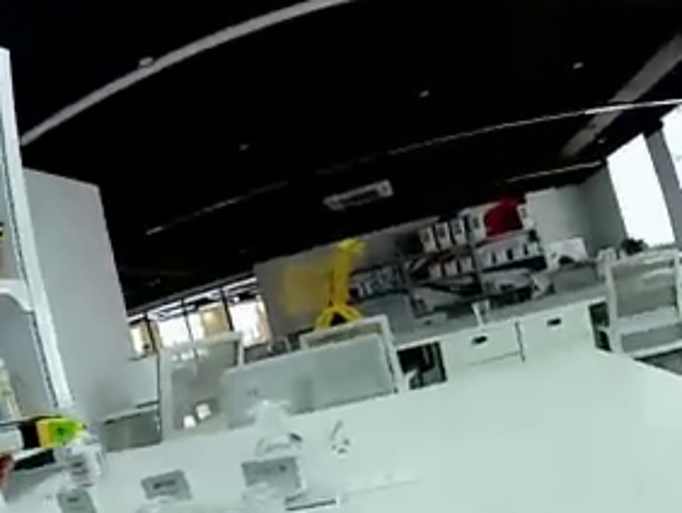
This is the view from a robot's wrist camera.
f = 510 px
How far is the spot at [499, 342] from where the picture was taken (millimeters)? 2429 mm.
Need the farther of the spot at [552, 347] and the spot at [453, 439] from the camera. The spot at [552, 347].
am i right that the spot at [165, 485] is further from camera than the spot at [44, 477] No.
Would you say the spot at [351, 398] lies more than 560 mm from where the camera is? Yes.
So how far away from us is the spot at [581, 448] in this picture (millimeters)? 531 mm.
